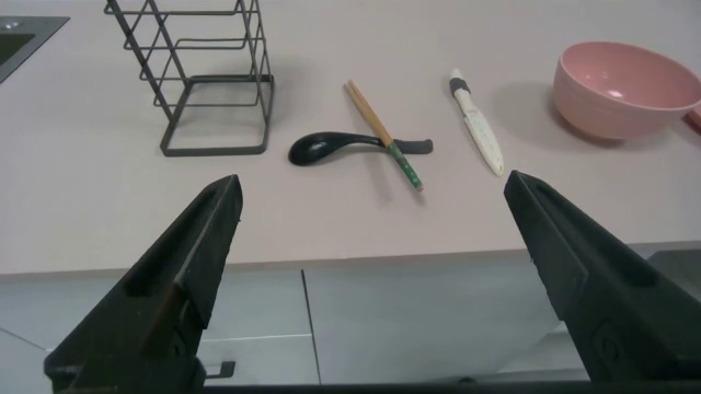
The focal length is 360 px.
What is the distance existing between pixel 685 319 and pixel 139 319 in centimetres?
10.6

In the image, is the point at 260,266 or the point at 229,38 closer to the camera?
the point at 260,266

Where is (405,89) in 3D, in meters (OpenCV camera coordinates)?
(0.079, -0.158, 0.500)

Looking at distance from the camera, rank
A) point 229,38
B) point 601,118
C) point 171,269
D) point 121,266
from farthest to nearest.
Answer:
point 229,38, point 601,118, point 121,266, point 171,269

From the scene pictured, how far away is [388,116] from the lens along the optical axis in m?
0.454

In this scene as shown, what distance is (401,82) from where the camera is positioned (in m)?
0.511

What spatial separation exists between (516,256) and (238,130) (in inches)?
12.89

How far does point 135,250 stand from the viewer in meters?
0.310

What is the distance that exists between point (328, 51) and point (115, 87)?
11.98 inches

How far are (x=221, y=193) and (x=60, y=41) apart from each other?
65.7cm

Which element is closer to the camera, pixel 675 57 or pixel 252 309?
pixel 252 309

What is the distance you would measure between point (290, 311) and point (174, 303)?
0.369 meters

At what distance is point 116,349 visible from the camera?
0.065 m

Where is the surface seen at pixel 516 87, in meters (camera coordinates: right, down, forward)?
(0.246, -0.169, 0.522)

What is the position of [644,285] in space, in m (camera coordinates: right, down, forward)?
(0.064, 0.018, 0.077)

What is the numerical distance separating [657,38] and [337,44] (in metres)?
0.616

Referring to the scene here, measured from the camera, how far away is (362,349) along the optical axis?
583mm

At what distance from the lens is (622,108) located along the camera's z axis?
1.213 feet

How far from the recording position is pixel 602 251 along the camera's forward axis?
0.087 meters

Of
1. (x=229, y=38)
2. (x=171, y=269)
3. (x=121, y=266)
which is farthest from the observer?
(x=229, y=38)

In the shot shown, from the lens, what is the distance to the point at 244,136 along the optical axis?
0.411 meters

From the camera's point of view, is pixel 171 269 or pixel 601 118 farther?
pixel 601 118

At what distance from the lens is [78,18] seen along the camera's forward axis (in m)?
0.608
